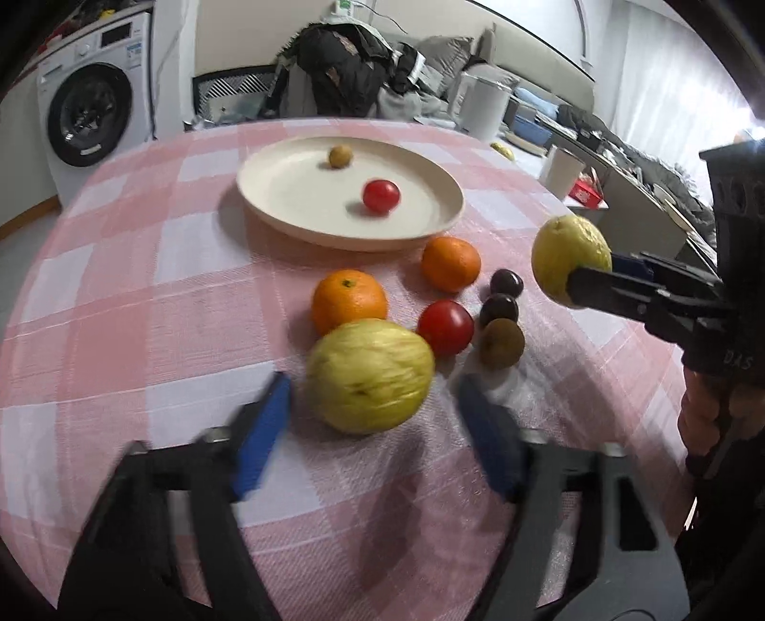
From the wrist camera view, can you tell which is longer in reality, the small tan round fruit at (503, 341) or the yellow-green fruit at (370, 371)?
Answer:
the yellow-green fruit
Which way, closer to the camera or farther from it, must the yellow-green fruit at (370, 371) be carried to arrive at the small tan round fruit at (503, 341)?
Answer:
farther
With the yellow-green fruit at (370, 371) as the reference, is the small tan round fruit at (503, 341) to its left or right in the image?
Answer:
right
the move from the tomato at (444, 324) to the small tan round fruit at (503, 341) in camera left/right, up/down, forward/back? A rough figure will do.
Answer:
right 34 mm, then down 10 mm, then forward 3 mm
